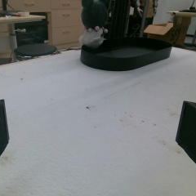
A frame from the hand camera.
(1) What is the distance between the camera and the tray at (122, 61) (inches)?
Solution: 15in
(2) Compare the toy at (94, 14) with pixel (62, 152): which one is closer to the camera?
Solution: Pixel (62, 152)
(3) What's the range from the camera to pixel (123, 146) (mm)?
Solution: 192mm
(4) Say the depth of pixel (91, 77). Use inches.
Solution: 14in
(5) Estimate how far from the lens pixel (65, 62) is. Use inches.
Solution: 17in
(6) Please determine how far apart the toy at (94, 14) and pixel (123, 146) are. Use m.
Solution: 0.31m
